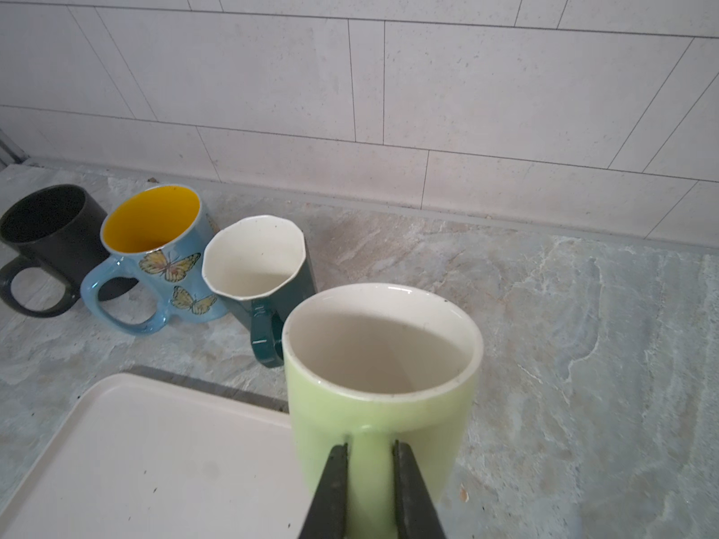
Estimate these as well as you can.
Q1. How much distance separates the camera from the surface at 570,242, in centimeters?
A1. I'd estimate 38.7 centimeters.

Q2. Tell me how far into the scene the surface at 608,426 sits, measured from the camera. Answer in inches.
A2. It's about 10.3 inches away.

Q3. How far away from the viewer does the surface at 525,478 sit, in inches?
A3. It's 9.5 inches away.

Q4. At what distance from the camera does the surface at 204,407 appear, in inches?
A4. Around 11.5 inches.

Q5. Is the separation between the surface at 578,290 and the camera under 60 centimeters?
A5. yes

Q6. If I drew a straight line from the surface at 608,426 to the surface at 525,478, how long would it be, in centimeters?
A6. About 9.5 centimeters, straight-line.

